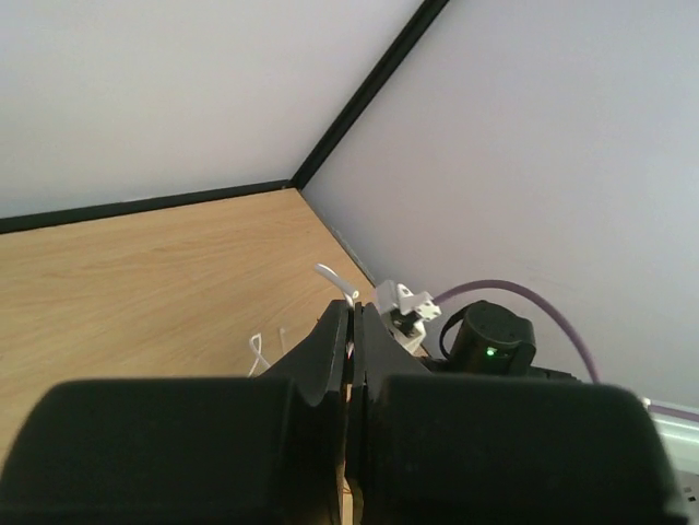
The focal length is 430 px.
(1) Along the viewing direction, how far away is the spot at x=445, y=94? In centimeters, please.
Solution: About 80.2 centimeters.
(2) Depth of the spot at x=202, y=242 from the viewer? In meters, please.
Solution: Close to 0.704 meters.
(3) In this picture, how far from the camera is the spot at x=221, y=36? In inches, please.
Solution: Depth: 21.2 inches.
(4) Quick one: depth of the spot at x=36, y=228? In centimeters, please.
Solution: The camera is 56.0 centimeters from the spot at x=36, y=228.
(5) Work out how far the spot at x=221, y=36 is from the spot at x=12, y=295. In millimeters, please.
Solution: Just about 397 millimeters.
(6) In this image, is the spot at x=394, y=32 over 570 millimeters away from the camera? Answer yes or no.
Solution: yes
